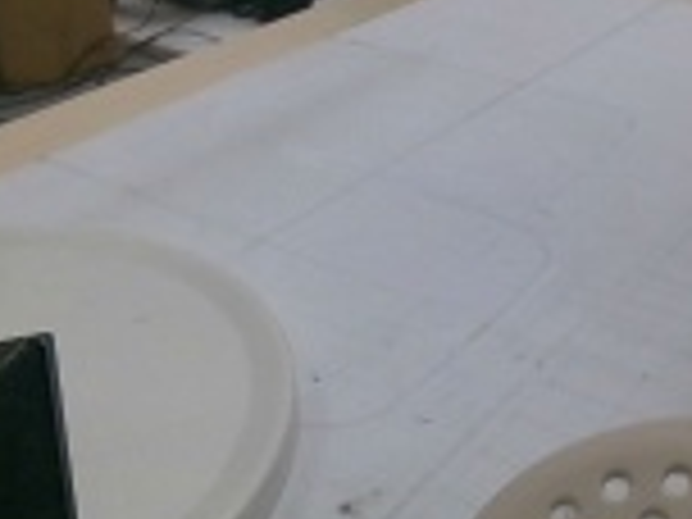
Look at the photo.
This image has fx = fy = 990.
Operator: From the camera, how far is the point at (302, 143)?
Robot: 18 inches
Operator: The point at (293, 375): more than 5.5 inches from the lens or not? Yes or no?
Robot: Yes
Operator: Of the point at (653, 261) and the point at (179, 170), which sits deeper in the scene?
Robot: The point at (179, 170)
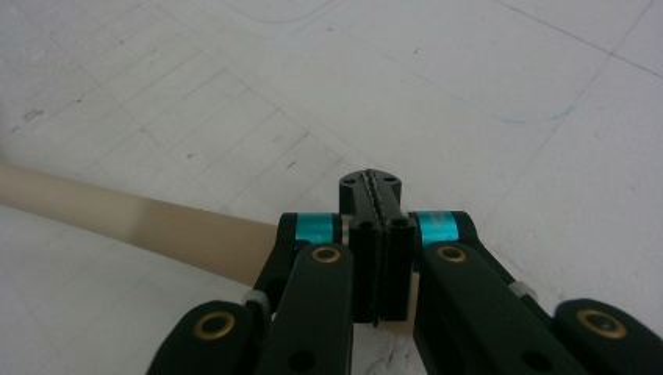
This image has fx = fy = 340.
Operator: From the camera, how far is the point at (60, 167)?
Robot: 6 inches
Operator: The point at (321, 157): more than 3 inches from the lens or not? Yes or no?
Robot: Yes
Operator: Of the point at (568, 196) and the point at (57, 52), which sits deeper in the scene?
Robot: The point at (57, 52)
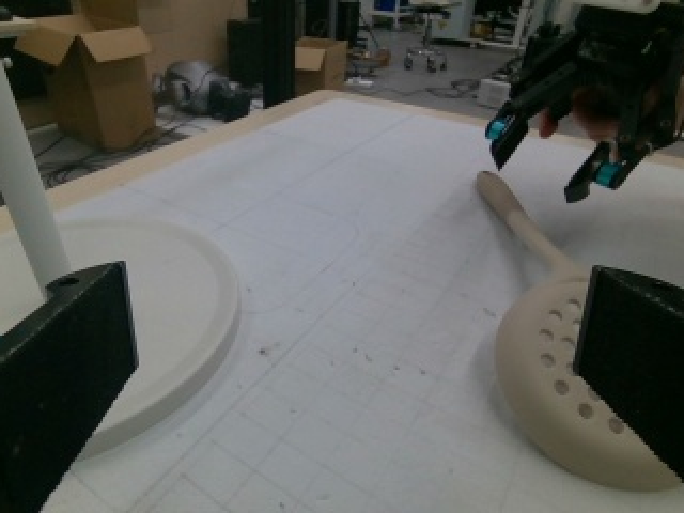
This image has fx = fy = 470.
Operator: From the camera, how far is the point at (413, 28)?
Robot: 177 inches
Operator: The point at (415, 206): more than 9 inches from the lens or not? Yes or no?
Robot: Yes
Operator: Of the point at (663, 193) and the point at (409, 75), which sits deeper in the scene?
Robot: The point at (409, 75)
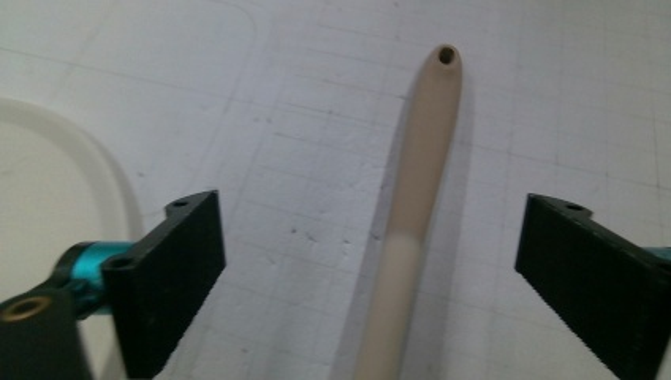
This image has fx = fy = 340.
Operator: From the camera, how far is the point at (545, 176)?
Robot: 7 inches
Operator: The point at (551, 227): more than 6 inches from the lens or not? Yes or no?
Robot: No
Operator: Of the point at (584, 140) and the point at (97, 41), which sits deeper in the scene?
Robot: The point at (97, 41)
